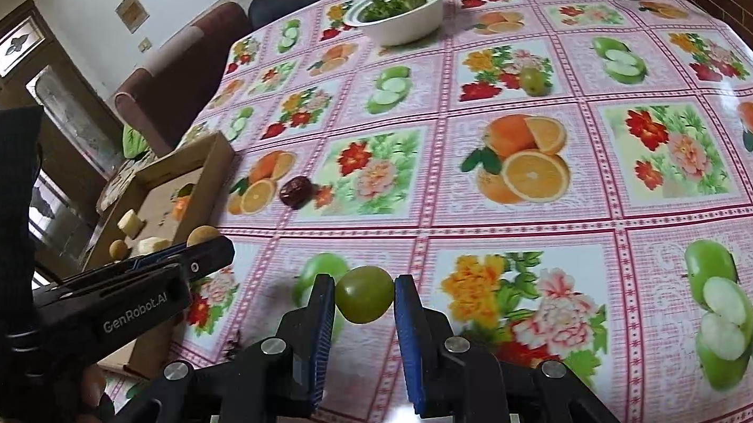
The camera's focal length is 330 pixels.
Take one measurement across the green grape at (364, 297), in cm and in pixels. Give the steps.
True size ≈ 2.4 cm
Edge pixels: (364, 265), (364, 323)
Apparent size = 323 - 265 = 58 px
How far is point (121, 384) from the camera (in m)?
0.206
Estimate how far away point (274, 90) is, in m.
0.481
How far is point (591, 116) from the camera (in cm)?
19.8
